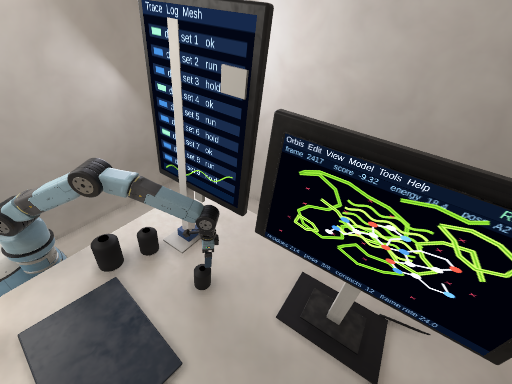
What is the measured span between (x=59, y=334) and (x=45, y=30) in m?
1.82

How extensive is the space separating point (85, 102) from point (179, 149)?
4.649 feet

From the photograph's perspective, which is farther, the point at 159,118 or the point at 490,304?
the point at 159,118

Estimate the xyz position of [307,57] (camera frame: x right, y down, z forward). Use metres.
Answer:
(0.422, -1.102, 1.976)

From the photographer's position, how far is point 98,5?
174.1 cm

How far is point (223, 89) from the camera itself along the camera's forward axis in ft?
2.64

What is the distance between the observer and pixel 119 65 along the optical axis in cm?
202.2

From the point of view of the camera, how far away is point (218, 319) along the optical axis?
1044 millimetres

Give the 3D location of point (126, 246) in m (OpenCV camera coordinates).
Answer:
(-0.696, 0.293, 1.296)

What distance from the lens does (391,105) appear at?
1.81 metres

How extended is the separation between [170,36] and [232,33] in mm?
267

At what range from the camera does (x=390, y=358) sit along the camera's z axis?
3.283ft

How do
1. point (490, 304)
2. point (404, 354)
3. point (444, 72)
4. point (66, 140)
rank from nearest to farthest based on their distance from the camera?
point (490, 304) → point (404, 354) → point (444, 72) → point (66, 140)

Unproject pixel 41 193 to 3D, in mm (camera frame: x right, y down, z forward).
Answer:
(-794, 6, 892)

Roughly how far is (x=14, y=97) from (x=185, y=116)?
4.743 ft

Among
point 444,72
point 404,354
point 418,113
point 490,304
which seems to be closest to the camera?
point 490,304

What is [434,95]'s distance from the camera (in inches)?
64.95

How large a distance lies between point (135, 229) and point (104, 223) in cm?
127.5

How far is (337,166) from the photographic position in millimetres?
718

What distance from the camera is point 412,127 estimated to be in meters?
1.80

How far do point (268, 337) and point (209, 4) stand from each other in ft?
3.99

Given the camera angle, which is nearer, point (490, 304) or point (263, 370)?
point (490, 304)

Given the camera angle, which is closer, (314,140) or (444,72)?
(314,140)
